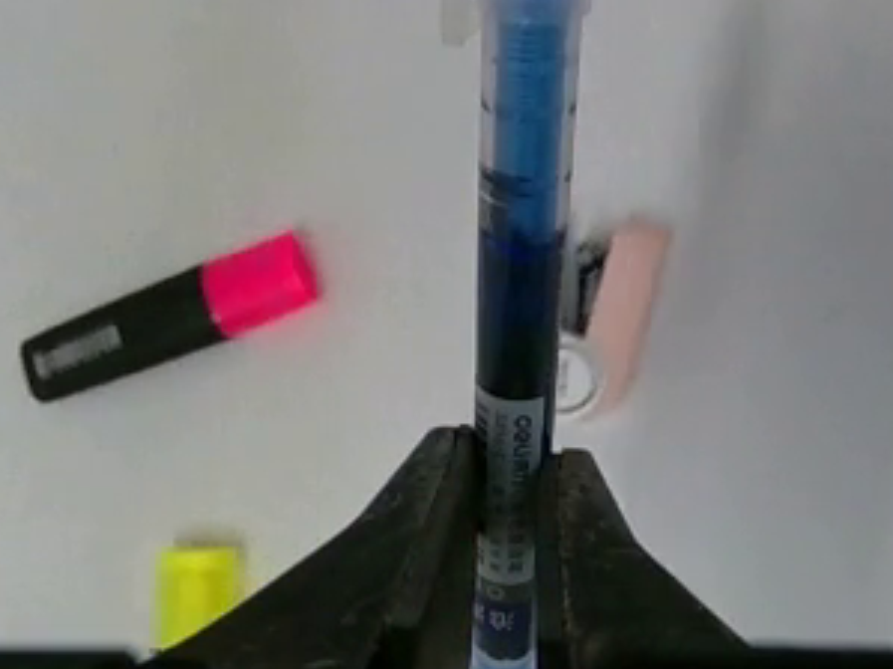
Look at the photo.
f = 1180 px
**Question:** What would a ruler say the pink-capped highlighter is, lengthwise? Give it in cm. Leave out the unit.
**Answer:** 10

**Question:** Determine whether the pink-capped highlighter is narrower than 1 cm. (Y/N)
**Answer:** N.

